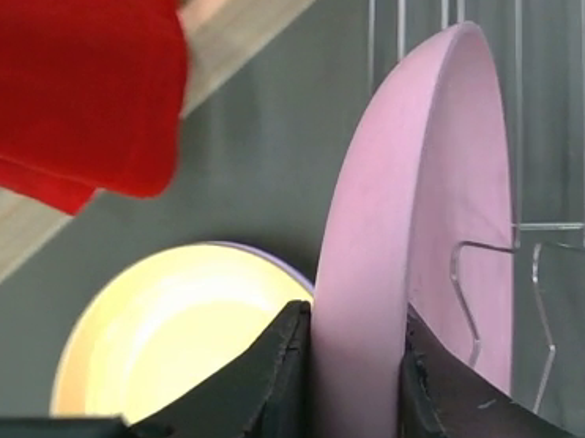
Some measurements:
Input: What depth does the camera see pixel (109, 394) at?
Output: approximately 39.3 cm
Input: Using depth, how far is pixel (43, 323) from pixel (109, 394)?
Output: approximately 9.4 cm
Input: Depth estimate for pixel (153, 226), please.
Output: approximately 41.4 cm
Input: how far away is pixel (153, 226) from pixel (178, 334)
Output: approximately 7.7 cm
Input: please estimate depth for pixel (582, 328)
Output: approximately 28.3 cm
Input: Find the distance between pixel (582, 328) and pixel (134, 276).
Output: approximately 25.2 cm
